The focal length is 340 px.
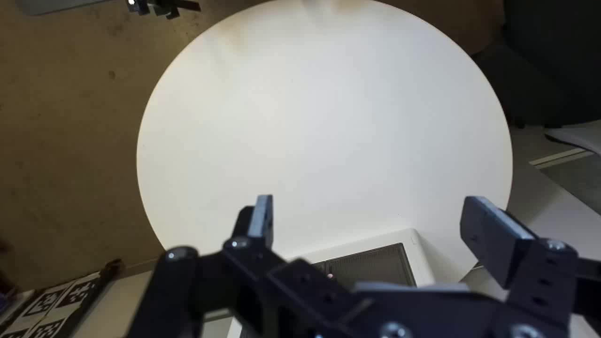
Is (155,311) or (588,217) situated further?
(588,217)

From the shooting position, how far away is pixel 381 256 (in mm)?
814

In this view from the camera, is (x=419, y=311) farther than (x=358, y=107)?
No

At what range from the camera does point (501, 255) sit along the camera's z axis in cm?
13.1

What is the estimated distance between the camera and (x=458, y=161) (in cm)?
80.3

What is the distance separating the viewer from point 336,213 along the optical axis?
2.906 feet

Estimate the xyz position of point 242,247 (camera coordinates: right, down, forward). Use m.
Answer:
(-0.019, 0.025, 0.112)

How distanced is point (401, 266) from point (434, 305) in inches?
28.23

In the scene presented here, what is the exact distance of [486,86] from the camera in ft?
2.387

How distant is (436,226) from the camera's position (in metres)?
0.880

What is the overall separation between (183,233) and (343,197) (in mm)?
450

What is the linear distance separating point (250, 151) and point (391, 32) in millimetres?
405

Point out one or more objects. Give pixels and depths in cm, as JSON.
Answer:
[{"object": "round white table", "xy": [324, 121], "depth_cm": 78.2}]

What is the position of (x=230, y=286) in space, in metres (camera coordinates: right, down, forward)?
(-0.023, 0.038, 0.113)

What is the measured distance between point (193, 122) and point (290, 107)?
231 mm

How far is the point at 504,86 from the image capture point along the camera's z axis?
2.925 feet

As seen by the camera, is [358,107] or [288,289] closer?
[288,289]

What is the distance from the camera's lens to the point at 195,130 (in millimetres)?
812
